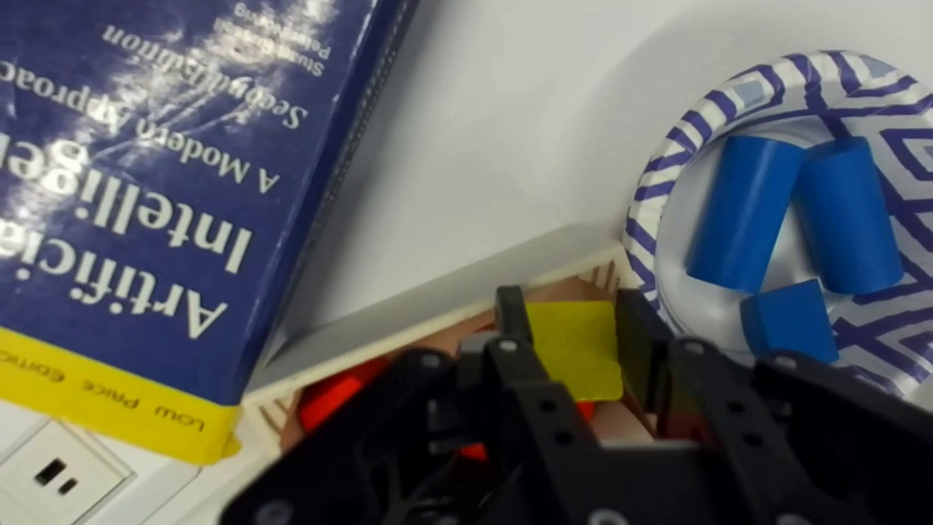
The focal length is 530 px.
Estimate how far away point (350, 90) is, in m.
0.18
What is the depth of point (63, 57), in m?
0.17
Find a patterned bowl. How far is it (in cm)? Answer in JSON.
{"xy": [807, 99], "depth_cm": 20.7}
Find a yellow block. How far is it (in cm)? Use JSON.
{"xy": [571, 325], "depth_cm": 17.2}
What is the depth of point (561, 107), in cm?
23.5
